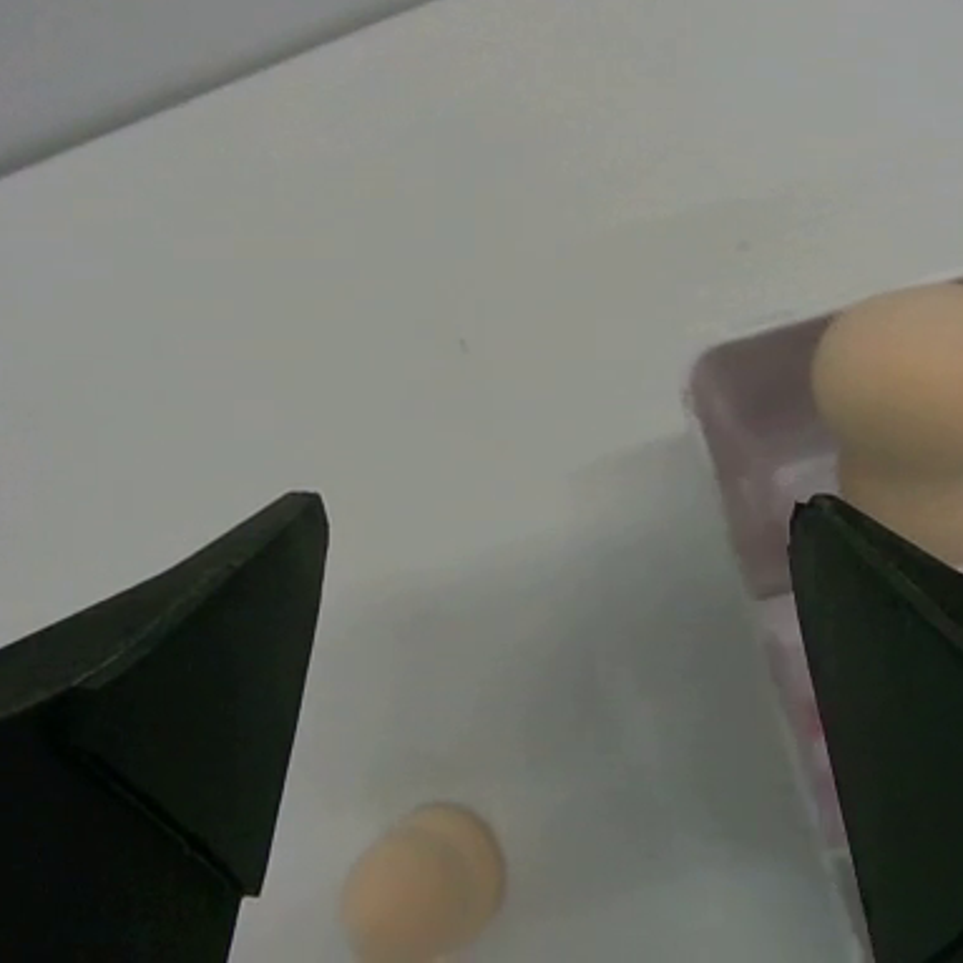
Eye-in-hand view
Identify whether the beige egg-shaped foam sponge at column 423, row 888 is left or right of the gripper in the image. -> Horizontally, the beige egg-shaped foam sponge at column 423, row 888 is offset from the gripper to the left.
